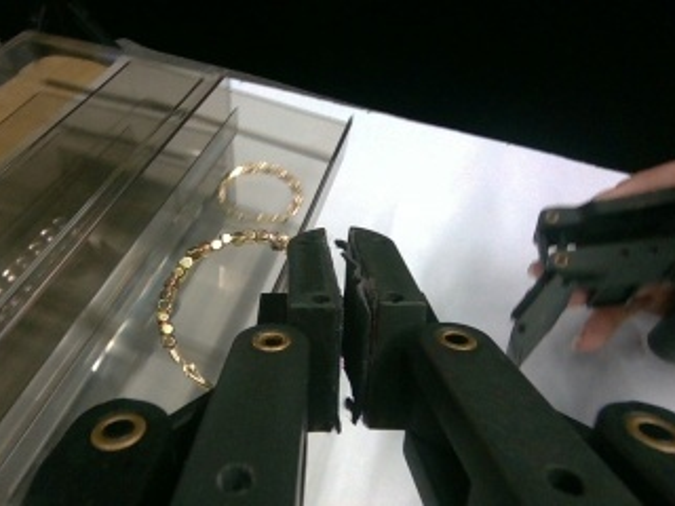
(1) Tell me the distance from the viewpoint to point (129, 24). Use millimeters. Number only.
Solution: 1407
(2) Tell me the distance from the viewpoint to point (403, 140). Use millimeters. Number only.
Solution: 409
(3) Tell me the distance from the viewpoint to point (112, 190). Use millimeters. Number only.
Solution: 188
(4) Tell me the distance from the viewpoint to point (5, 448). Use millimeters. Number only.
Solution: 146
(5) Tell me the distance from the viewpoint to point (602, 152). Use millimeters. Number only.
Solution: 1215
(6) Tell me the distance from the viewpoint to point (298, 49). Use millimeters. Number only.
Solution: 1292
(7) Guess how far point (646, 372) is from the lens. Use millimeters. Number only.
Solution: 291
